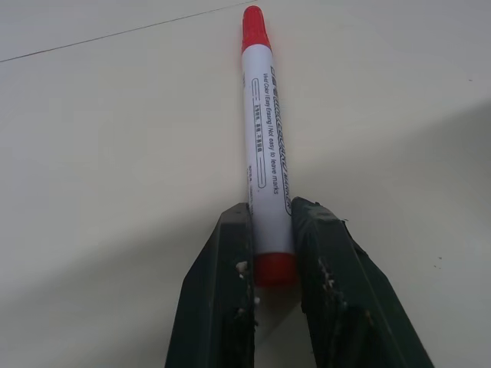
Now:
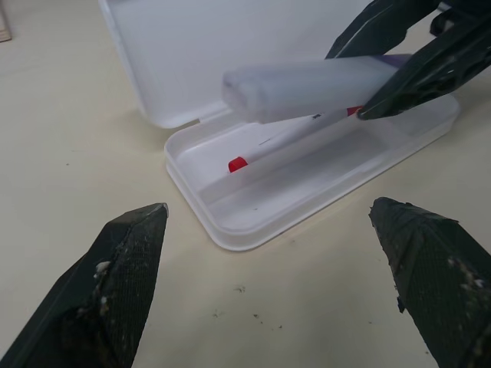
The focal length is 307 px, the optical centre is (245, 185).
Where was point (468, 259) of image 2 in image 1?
on the gripper
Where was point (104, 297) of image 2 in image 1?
on the gripper
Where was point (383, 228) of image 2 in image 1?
on the gripper
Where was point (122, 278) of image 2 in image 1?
on the gripper
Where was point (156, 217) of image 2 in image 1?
on the gripper
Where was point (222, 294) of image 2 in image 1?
out of view
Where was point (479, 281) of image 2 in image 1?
on the gripper
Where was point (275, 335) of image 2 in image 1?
out of view
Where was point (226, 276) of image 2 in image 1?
out of view
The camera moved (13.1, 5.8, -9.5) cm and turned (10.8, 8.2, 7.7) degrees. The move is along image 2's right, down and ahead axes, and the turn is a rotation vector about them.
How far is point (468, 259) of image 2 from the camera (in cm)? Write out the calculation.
Match in image 1: it moves with the camera, so can't triangulate
Depth ≈ 6.3 cm
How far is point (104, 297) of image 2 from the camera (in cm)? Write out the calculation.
Match in image 1: it moves with the camera, so can't triangulate
Depth ≈ 5.9 cm
